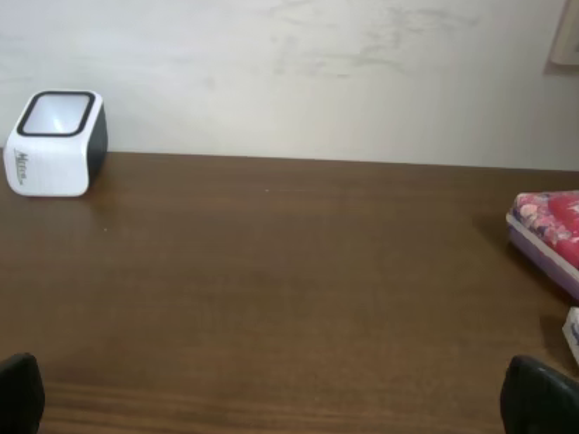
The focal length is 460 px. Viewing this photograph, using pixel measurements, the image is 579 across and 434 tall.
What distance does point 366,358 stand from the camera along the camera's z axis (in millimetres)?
324

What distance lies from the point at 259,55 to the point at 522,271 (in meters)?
0.377

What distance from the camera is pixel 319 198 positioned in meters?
0.531

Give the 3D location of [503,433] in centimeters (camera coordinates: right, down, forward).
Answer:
(12.9, 13.0, 28.0)

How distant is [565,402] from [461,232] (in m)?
0.427

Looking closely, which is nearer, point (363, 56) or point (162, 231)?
point (162, 231)

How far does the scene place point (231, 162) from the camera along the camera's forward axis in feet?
1.990

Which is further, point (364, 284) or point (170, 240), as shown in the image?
point (170, 240)

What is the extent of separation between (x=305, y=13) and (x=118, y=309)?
0.395 metres

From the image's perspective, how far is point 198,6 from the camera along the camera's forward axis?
1.739 feet

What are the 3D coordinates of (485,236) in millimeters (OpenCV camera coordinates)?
(200, 20, 477)

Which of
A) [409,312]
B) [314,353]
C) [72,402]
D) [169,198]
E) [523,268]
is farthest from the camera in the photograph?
[169,198]

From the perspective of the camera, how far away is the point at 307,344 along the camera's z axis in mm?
332

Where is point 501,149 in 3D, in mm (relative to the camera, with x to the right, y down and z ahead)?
(283, -91, 624)

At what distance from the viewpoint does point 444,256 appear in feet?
1.447

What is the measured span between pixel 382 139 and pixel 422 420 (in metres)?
0.405

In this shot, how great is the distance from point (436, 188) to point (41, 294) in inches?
17.60

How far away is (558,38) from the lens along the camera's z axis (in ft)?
1.795

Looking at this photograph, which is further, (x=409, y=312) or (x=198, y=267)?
(x=198, y=267)

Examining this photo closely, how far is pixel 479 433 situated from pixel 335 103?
0.420 metres

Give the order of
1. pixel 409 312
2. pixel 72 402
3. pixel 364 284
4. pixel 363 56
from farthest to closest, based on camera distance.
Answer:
pixel 363 56 > pixel 364 284 > pixel 409 312 > pixel 72 402

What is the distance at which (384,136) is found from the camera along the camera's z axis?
24.20 inches

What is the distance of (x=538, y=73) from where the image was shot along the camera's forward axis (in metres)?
0.574
